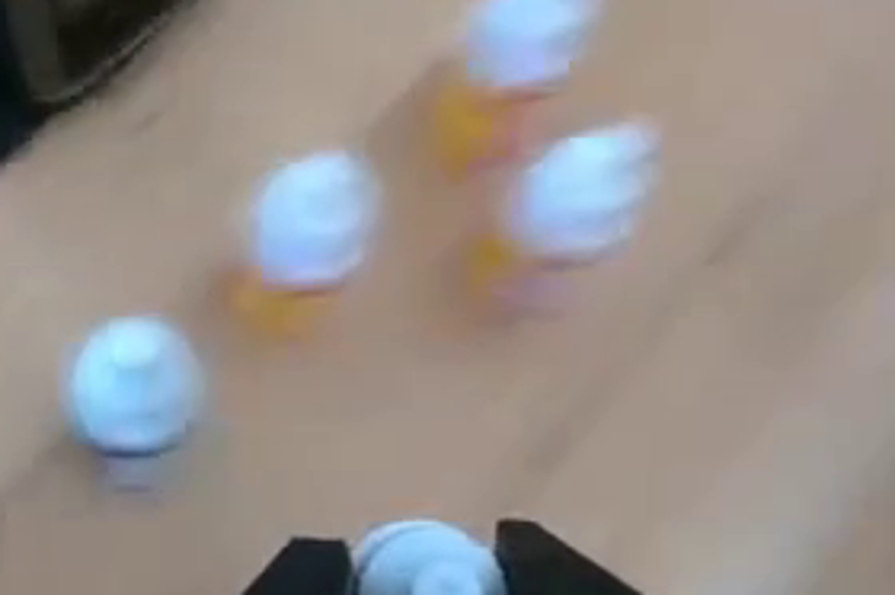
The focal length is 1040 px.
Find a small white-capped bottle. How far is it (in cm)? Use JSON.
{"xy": [139, 382], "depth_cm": 14.0}
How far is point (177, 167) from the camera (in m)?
0.193
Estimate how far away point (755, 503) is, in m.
0.193
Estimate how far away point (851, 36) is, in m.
0.229
